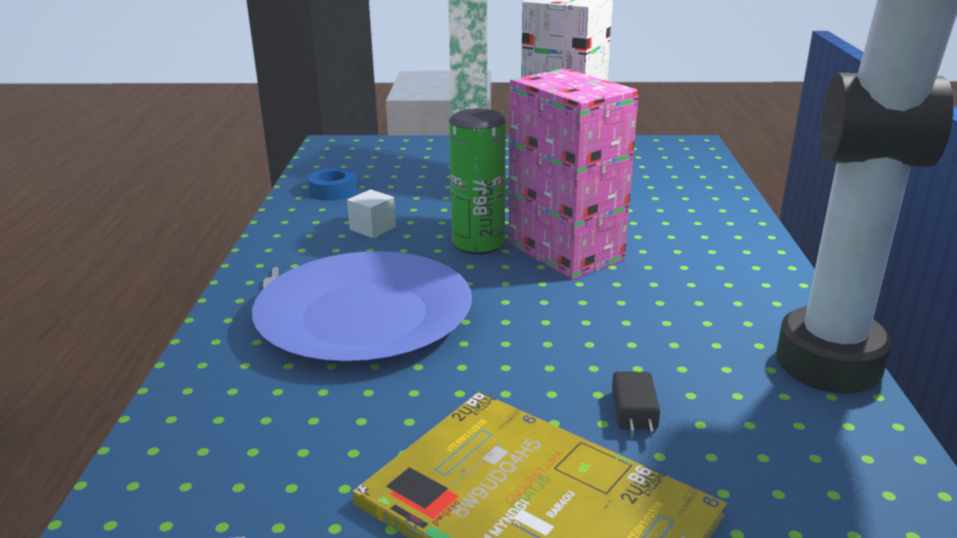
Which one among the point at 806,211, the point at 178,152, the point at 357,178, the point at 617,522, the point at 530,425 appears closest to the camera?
the point at 617,522

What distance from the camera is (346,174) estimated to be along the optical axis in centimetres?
95.4

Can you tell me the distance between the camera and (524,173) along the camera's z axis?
775 mm

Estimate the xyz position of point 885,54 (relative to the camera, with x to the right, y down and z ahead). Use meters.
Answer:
(0.247, -0.130, 0.499)

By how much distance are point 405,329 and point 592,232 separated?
198 mm

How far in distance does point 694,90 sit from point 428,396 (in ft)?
14.562

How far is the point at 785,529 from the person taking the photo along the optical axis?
485 millimetres

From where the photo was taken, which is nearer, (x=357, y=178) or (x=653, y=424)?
(x=653, y=424)

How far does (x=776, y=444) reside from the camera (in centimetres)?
55.2

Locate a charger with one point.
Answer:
(635, 401)

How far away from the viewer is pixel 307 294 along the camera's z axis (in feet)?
2.384

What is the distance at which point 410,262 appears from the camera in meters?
0.764

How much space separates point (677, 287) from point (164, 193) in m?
3.069

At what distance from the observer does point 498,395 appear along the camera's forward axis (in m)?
0.604

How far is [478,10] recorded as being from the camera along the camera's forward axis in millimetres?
1613

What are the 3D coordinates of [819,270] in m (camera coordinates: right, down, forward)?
(0.246, 0.001, 0.592)

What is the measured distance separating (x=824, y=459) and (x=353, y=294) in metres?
0.403

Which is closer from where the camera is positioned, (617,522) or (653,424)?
(617,522)
